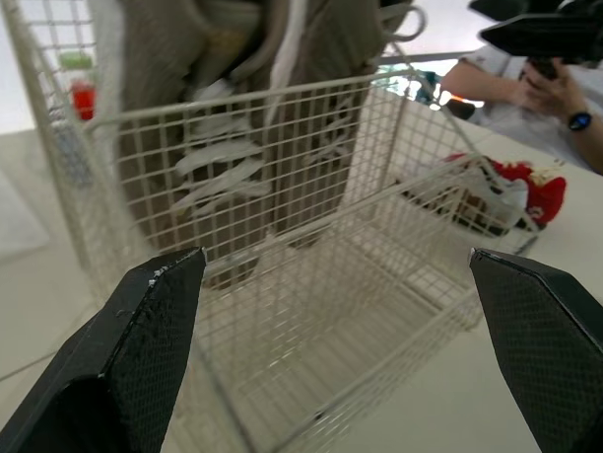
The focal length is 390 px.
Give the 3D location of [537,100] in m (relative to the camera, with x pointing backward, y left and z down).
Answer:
(-0.776, -0.478, -0.256)

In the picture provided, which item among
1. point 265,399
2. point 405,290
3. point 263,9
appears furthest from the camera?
point 405,290

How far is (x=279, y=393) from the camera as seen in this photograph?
10.74 inches

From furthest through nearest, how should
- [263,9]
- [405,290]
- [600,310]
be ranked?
[405,290] > [263,9] > [600,310]

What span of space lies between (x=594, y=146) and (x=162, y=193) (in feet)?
3.15

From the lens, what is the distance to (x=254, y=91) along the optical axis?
0.721 ft

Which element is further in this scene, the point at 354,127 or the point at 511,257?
the point at 354,127

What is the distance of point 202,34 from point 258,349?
0.723 feet

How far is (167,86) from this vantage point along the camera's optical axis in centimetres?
18.7

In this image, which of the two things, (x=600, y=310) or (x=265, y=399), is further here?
(x=265, y=399)

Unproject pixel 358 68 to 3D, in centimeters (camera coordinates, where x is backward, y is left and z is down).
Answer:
(-25.6, -3.8, -10.4)

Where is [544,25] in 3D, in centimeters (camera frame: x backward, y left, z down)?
(-25.8, -16.4, -13.5)

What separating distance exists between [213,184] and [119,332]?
18.3 centimetres

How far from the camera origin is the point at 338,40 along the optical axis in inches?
9.53

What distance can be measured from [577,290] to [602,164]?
0.99 m

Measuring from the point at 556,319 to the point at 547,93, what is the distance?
84.7cm

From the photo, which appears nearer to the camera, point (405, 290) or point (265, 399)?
point (265, 399)

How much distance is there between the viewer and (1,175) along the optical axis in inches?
17.67

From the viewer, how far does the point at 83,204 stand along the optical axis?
213 mm

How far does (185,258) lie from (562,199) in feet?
1.67

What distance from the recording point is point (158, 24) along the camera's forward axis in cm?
16.6

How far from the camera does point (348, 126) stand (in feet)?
0.98

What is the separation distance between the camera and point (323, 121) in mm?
276
